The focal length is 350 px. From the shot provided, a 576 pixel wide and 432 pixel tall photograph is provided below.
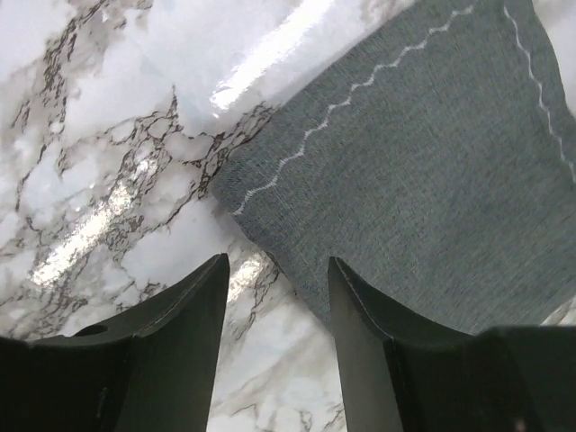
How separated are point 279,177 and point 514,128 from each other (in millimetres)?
190

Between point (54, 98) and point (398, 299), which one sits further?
point (398, 299)

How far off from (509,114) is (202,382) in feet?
0.87

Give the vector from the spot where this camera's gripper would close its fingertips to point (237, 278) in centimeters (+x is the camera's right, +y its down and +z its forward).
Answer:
(-2.6, 1.7, 6.6)

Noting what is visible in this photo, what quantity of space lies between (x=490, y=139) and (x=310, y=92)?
0.14m

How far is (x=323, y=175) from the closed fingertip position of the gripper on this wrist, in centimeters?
7.0

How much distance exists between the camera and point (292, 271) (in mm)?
207

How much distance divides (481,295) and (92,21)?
0.30m

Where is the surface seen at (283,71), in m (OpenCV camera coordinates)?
(-0.004, -0.085, 0.200)

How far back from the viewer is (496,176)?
0.849 ft

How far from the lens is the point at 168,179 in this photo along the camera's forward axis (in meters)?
0.19

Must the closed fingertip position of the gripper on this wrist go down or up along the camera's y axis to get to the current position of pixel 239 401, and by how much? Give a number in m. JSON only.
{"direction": "down", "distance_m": 0.101}

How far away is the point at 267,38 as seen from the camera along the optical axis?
19.4 cm

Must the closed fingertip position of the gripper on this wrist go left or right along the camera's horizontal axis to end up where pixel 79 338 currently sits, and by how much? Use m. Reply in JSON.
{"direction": "left", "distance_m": 0.033}

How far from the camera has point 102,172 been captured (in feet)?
0.60

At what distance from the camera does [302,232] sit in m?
0.20

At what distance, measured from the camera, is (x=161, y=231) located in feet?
0.65

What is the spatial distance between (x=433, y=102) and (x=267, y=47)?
115mm

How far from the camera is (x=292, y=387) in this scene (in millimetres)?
241

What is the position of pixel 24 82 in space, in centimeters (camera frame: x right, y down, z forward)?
(-12.6, -6.6, 16.6)

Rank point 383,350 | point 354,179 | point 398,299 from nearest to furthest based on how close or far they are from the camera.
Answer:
point 383,350 < point 354,179 < point 398,299

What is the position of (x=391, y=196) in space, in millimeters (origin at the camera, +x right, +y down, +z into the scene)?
(67, -16, 235)

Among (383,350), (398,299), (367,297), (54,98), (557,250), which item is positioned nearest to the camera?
(383,350)

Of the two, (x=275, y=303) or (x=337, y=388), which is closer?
(x=275, y=303)

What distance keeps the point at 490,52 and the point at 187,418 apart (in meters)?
0.28

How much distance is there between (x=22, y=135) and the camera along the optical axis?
16.9cm

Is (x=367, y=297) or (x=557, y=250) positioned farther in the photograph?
(x=557, y=250)
